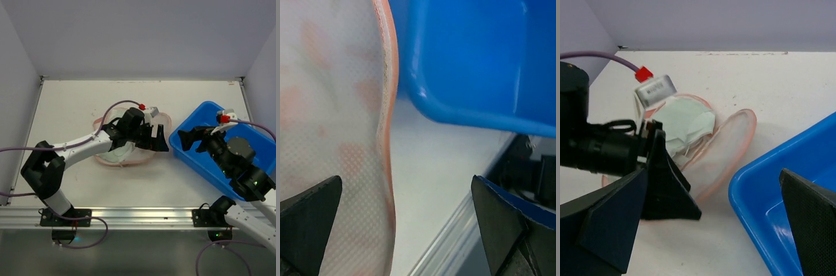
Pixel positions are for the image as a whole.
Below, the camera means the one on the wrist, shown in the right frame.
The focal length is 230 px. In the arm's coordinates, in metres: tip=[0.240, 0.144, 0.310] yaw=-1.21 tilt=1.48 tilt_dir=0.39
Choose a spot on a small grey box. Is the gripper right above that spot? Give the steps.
Small grey box: at (656, 89)
Where the gripper would land: (750, 228)
Offset right in the image ≈ -0.074 m
Offset up in the image ≈ 0.123 m
Image right, in the arm's axes = (cos(yaw), sin(yaw)) = (cos(-1.21), sin(-1.21)) = (0.353, -0.936)
Image up, in the arm's axes = (-sin(yaw), cos(yaw)) = (0.936, 0.353)
Move = offset right · image right + offset up · image up = -0.074 · (0.353, -0.936) + 0.123 · (0.936, 0.353) = (0.089, 0.113) m
New position = tip + move = (0.240, 0.144) + (0.089, 0.113) = (0.329, 0.257) m
Length of the move = √(0.089² + 0.113²) = 0.144 m
Lined up (within 0.02 m)? 0.144 ≥ 0.02, so no
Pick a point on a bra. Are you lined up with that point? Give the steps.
Bra: at (685, 124)
Where the gripper would land: (750, 228)
Offset right in the image ≈ -0.136 m
Offset up in the image ≈ 0.251 m
Image right, in the arm's axes = (cos(yaw), sin(yaw)) = (cos(-1.21), sin(-1.21)) = (0.353, -0.936)
Image up, in the arm's axes = (-sin(yaw), cos(yaw)) = (0.936, 0.353)
Move = offset right · image right + offset up · image up = -0.136 · (0.353, -0.936) + 0.251 · (0.936, 0.353) = (0.187, 0.216) m
New position = tip + move = (0.240, 0.144) + (0.187, 0.216) = (0.427, 0.360) m
Length of the move = √(0.187² + 0.216²) = 0.286 m
Lined up (within 0.02 m)? 0.286 ≥ 0.02, so no
